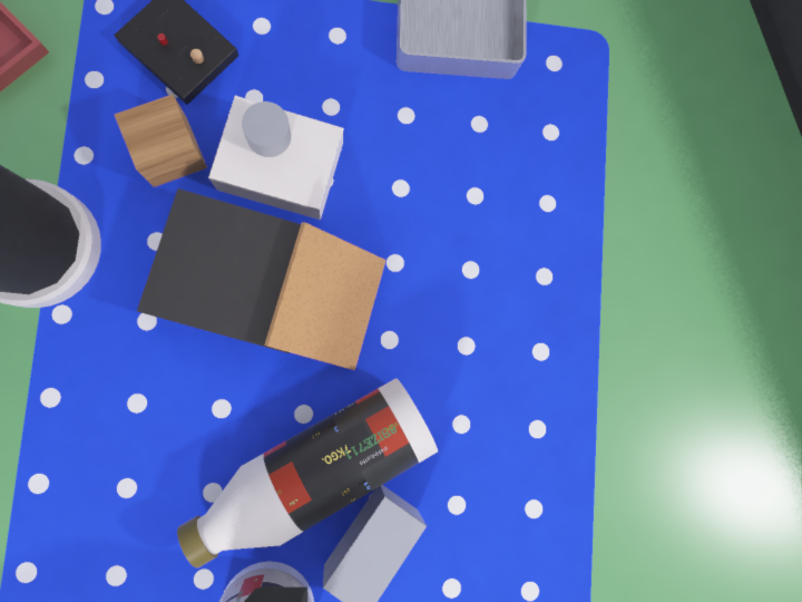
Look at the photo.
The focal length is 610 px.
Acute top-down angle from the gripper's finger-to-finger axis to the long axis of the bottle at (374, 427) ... 29°
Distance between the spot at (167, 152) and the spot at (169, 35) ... 11 cm
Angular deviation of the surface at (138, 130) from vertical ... 90°
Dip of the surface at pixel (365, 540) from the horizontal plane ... 1°
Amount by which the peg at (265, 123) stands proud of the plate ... 2 cm
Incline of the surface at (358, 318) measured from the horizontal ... 38°
